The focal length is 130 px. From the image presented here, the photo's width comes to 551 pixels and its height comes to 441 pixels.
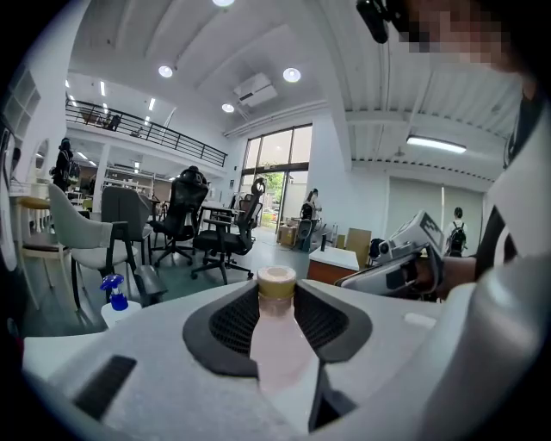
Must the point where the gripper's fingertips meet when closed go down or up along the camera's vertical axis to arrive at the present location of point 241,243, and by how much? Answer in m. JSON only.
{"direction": "down", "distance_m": 0.209}

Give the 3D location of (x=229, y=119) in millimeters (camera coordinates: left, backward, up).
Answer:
(2506, -5850, 5328)

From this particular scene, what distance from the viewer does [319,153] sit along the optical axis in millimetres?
3913

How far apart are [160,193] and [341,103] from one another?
7.43 meters

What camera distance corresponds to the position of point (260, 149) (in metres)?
5.72

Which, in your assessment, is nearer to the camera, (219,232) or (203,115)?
(219,232)

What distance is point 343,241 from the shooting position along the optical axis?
343.6cm

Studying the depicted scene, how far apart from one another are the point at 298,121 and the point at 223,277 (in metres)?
5.79

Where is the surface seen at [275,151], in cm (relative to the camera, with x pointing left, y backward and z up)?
(-0.9, -527.1, 287.3)

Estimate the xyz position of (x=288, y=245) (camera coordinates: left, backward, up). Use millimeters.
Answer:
(-368, -3592, -777)

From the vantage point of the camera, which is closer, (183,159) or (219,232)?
(219,232)

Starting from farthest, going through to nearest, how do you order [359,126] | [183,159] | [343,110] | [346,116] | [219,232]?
[183,159] → [359,126] → [346,116] → [343,110] → [219,232]

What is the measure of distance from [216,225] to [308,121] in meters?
5.40

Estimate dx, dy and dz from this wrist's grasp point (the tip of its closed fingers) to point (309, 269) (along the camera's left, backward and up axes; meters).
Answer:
(-0.284, -0.953, -0.395)

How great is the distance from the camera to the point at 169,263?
4.278 ft

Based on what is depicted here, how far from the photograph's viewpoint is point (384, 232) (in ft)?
9.47

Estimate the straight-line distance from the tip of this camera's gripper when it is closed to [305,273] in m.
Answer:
1.94

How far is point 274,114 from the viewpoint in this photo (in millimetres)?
4442

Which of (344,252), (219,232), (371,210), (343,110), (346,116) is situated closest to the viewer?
(219,232)

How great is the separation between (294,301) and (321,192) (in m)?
4.10

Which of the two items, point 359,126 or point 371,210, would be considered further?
point 371,210

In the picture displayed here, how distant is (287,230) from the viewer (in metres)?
3.67

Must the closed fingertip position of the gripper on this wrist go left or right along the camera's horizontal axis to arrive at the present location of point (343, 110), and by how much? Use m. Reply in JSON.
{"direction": "right", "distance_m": 0.991}

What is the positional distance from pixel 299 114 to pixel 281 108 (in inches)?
30.25

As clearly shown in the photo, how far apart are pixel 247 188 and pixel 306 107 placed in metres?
4.17

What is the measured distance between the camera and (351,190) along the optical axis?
11.166ft

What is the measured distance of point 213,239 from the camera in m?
1.14
